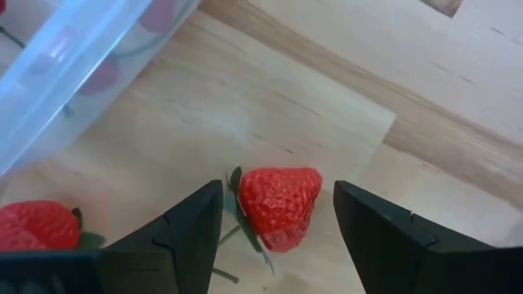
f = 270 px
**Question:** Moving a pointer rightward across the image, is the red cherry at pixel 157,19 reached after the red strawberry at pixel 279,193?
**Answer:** No

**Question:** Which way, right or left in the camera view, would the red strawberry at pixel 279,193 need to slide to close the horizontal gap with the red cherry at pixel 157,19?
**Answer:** Left

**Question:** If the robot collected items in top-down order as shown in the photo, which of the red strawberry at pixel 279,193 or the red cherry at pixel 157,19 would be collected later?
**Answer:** The red strawberry

